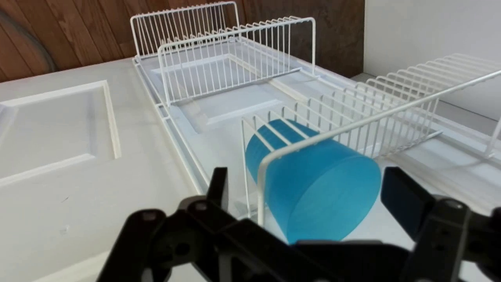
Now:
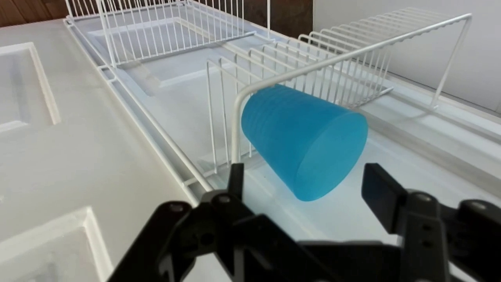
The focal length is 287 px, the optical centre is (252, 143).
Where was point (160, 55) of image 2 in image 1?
[210, 92]
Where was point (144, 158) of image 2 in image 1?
[186, 196]
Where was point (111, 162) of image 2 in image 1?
[158, 197]
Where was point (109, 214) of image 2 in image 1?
hidden
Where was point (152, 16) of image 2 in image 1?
[204, 54]
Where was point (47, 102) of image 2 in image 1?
[112, 136]
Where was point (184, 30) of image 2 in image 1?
[233, 66]
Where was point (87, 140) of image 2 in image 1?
[141, 174]
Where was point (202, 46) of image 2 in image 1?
[249, 83]
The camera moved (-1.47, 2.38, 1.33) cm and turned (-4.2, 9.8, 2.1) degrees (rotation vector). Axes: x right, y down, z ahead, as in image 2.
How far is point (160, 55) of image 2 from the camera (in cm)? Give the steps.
In image 1: (210, 92)
Lens distortion: small
Corrected for the turn = (210, 92) rotated by (4.2, -9.8, -2.1) degrees = (155, 70)
Shift in y = 70 − 55 = 15 px
Pixels from centre = 70 − 143 = -73 px
Depth = (focal length × move down − pixels from centre × move ahead) / shift = (287 × 2.38 − (-73) × 1.33) / 15 = (683.06 − (-97.09)) / 15 = 780.15 / 15 = 52.0 cm
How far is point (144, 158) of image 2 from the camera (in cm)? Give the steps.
In image 1: (186, 196)
Lens distortion: small
Corrected for the turn = (186, 196) rotated by (4.2, -9.8, -2.1) degrees = (134, 180)
Shift in y = 180 − 158 = 22 px
Pixels from centre = 180 − 143 = 37 px
Depth = (focal length × move down − pixels from centre × move ahead) / shift = (287 × 2.38 − 37 × 1.33) / 22 = (683.06 − 49.21) / 22 = 633.85 / 22 = 28.8 cm
